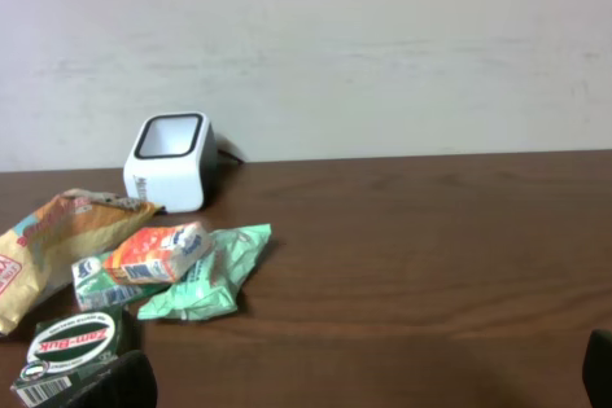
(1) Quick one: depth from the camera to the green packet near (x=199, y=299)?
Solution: 32.5 cm
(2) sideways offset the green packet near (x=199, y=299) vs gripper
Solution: left by 12.4 cm
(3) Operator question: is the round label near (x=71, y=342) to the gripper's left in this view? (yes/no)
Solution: yes
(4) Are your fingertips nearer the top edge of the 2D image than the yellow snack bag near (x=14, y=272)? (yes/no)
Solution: no
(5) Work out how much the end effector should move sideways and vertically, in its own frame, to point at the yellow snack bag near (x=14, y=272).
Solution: left by 26.8 cm, then down by 9.6 cm
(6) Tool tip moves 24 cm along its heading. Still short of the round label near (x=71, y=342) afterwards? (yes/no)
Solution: no
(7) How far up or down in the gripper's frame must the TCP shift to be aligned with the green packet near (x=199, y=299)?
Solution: down by 11.5 cm
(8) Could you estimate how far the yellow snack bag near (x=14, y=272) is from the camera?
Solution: 32.4 cm
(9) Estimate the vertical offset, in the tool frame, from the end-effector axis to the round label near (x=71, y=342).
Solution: down by 13.0 cm
